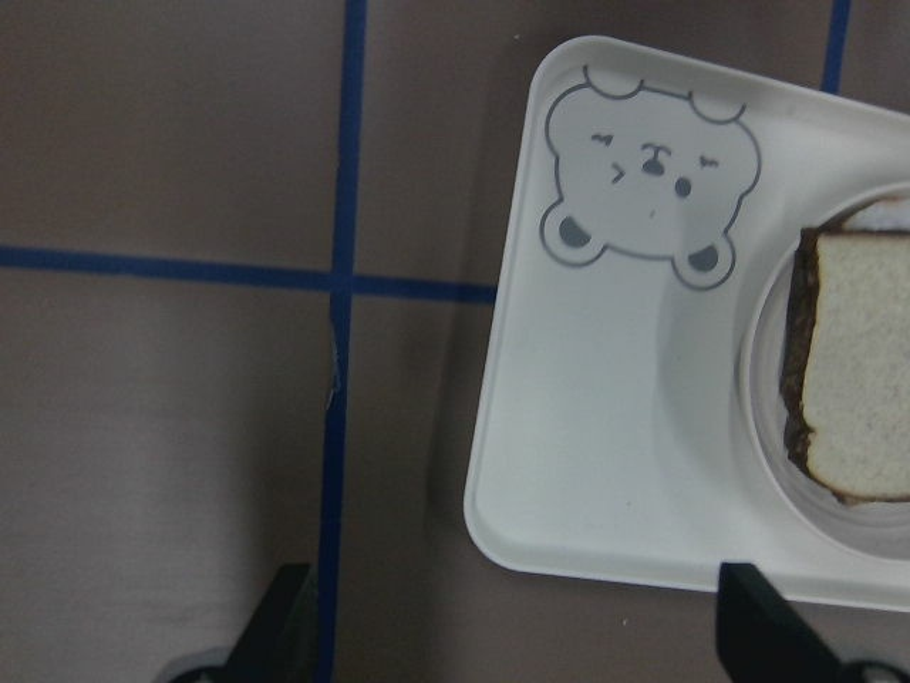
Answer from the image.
Prompt: side-to-side offset of the bread from fingertips
Report lengths in metres. Roughly is fine.
Response: Right 0.18 meters

Prompt: How far ahead of the fingertips is the bread, measured along the gripper's pointing direction (metres)? Roughly is fine.
Response: 0.17 meters

Prompt: For pointing straight at the bread, is the needed shift up or down in the camera frame?
Response: Up

